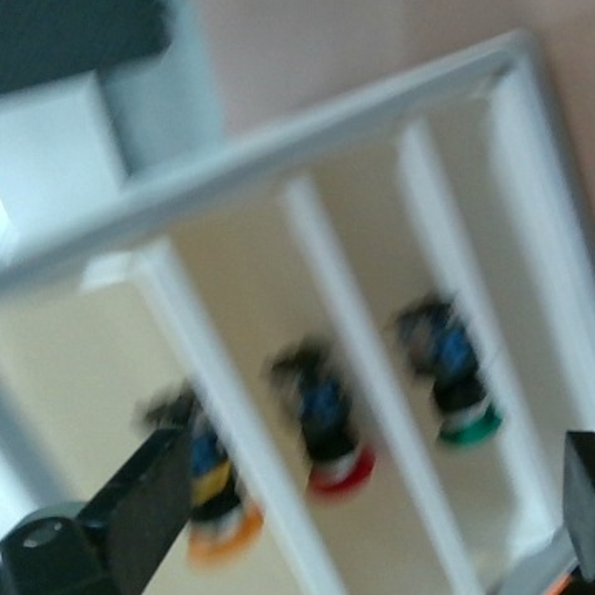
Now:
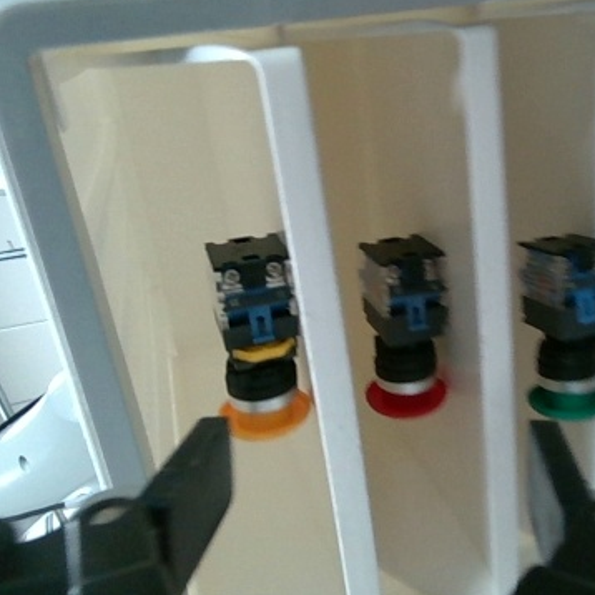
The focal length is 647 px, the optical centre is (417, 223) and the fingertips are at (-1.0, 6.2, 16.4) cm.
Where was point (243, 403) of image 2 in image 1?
[203, 531]
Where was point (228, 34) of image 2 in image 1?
[110, 243]
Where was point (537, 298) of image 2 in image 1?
[418, 355]
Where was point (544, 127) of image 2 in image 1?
[375, 223]
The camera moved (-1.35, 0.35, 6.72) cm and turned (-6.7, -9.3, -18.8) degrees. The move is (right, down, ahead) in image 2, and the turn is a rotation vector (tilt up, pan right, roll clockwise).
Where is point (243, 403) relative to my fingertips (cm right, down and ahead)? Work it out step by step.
Match in image 1: (203, 531)
Lens distortion: small
Corrected for the turn = (203, 531) rotated by (6.7, 9.3, 18.8) degrees = (252, 371)
Parallax in y = 371 - 403 = -32 px
Pixels from centre = 371 - 223 = 148 px
Depth = (focal length * move down - pixels from centre * move ahead) / parallax = (647 * 0.35 - 148 * 6.72) / (-32) = (226.45 - 994.56) / (-32) = -768.11 / (-32) = 24.0 cm
Right of the camera = (x - centre x) * depth / focal length = (243 - 417) * 24.0 / 647 = -6.5 cm
Down from the camera = (y - centre y) * depth / focal length = (403 - 223) * 24.0 / 647 = 6.7 cm
From the fingertips = (right, down, depth) - fingertips = (-6.5, 6.7, 24.0) - (-1.0, 6.2, 16.4) = (-5.5, 0.5, 7.6) cm
If I closed now, would that point be between the fingertips? no
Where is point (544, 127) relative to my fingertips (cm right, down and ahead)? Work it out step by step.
Match in image 1: (375, 223)
Lens distortion: small
Corrected for the turn = (375, 223) rotated by (6.7, 9.3, 18.8) degrees = (493, 152)
Parallax in x = 493 - 544 = -51 px
Pixels from centre = 493 - 417 = 76 px
Depth = (focal length * move right - pixels from centre * move ahead) / parallax = (647 * (-1.35) - 76 * 6.72) / (-51) = (-873.45 - 510.72) / (-51) = -1384.17 / (-51) = 27.1 cm
Right of the camera = (x - centre x) * depth / focal length = (544 - 417) * 27.1 / 647 = 5.3 cm
Down from the camera = (y - centre y) * depth / focal length = (127 - 223) * 27.1 / 647 = -4.0 cm
From the fingertips = (right, down, depth) - fingertips = (5.3, -4.0, 27.1) - (-1.0, 6.2, 16.4) = (6.3, -10.2, 10.7) cm
If I closed now, would that point be between the fingertips? no
